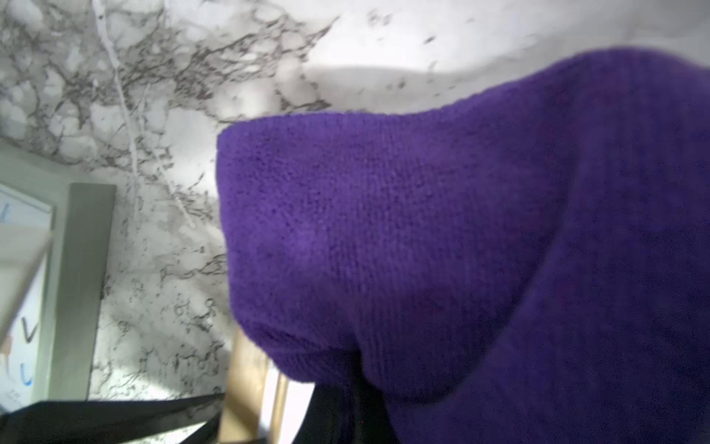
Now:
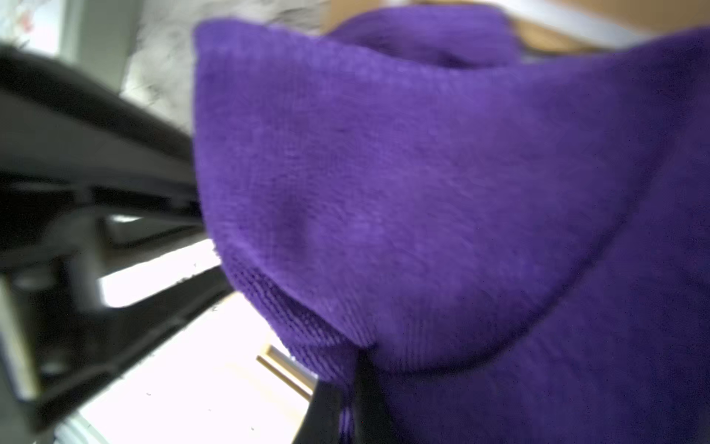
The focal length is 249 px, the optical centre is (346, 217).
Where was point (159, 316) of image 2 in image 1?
moved
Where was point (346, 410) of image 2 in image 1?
on the gripper
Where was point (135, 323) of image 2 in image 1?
out of view
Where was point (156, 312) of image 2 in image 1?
out of view
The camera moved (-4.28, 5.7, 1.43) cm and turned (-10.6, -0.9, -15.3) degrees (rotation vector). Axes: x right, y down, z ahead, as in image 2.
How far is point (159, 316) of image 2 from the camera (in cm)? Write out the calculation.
Same point in image 1: it moved, so can't triangulate
Depth by eye ≈ 7.1 cm
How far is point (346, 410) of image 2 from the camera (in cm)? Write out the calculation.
Same point in image 1: it moves with the camera, so can't triangulate
Depth by eye ≈ 6.7 cm
